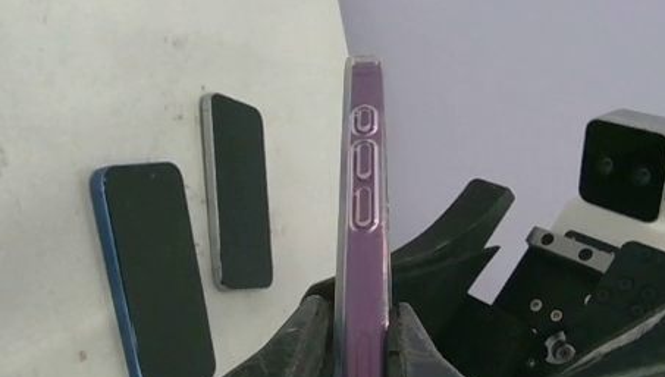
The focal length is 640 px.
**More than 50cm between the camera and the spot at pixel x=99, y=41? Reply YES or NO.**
NO

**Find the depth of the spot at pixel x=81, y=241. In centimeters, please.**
35.6cm

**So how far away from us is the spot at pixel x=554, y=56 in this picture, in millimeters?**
728mm

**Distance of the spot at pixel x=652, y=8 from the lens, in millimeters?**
684mm

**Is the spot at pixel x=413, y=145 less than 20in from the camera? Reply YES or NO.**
NO

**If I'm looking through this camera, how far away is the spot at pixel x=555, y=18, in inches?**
28.4in

